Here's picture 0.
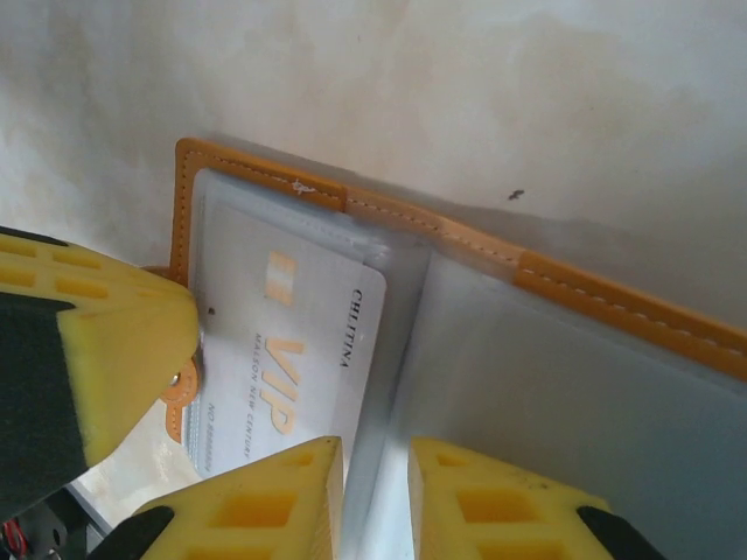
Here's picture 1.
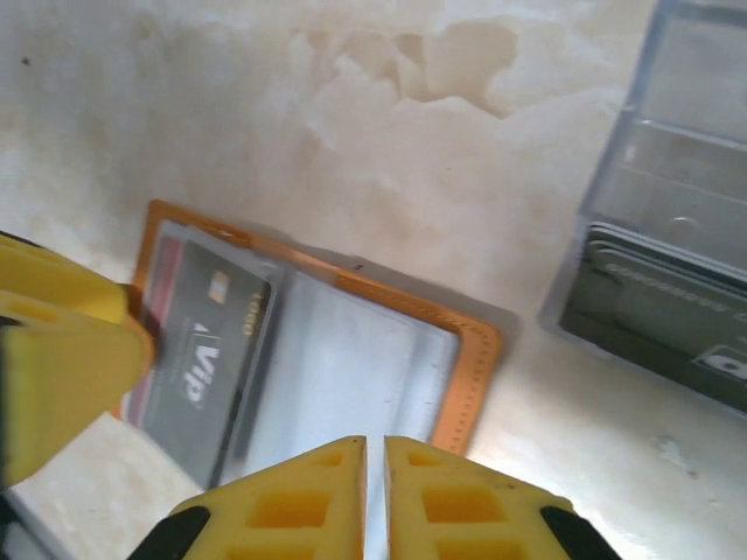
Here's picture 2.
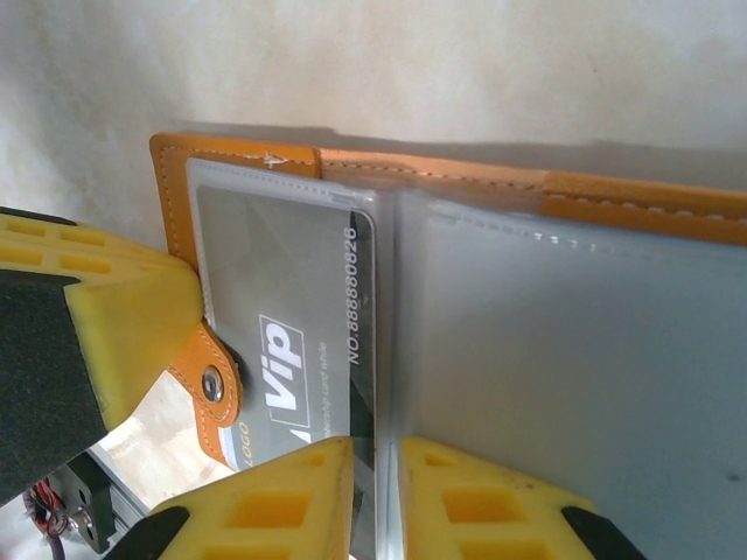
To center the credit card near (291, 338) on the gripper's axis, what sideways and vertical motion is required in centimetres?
Left: 1.9 centimeters; up: 1.5 centimeters
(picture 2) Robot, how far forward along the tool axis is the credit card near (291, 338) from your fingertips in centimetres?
2.1 centimeters
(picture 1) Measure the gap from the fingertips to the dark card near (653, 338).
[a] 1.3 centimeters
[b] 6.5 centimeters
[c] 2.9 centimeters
b
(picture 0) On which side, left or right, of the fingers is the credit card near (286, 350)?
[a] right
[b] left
b
